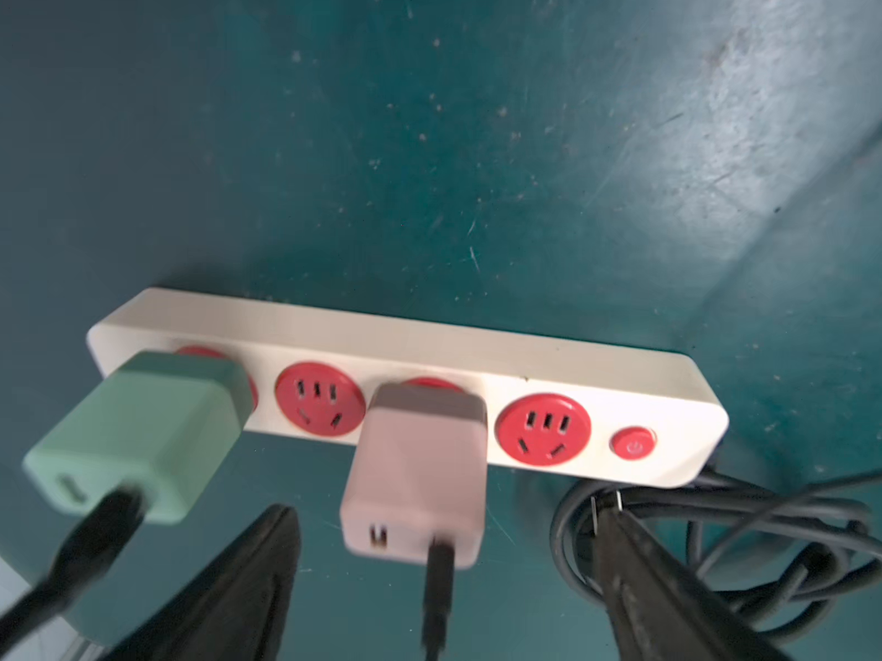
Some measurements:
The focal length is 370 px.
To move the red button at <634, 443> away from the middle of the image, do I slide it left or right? right
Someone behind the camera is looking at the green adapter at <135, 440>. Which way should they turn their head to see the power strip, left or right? right
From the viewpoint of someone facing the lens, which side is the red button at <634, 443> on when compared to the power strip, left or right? left
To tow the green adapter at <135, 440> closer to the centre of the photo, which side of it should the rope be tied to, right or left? right
